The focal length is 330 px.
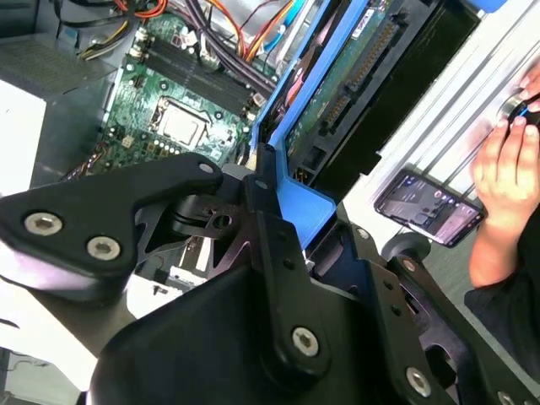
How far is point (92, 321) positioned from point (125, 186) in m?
0.034

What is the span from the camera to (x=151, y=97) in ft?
1.359

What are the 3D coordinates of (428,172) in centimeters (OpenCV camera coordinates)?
(23.0, -4.1, 48.2)

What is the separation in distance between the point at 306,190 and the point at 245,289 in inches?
2.24

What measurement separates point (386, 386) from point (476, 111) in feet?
1.546

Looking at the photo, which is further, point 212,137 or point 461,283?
point 461,283

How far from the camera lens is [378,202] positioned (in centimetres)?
49.6

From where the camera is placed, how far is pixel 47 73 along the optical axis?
31.5 cm

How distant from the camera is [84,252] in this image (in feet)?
0.209

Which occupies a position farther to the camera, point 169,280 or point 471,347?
point 169,280

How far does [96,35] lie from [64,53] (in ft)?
0.143

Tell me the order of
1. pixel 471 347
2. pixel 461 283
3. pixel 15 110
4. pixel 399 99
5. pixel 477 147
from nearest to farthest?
pixel 471 347 → pixel 399 99 → pixel 15 110 → pixel 477 147 → pixel 461 283

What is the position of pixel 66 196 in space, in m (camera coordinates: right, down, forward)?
(-0.045, -0.001, 0.073)

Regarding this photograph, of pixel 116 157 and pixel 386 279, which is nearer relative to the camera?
pixel 386 279

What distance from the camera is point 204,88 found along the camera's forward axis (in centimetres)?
40.3

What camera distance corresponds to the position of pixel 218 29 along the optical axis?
386 mm

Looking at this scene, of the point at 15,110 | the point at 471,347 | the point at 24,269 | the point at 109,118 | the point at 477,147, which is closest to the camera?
the point at 24,269

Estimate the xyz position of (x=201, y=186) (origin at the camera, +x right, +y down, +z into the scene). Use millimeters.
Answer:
(-21, -4, 102)

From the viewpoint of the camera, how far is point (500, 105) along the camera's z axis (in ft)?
1.413

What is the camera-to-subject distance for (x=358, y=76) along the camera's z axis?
0.114m

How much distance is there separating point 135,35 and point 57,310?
378mm

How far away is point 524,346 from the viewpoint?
507 mm

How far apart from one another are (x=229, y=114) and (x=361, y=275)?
35.7 centimetres
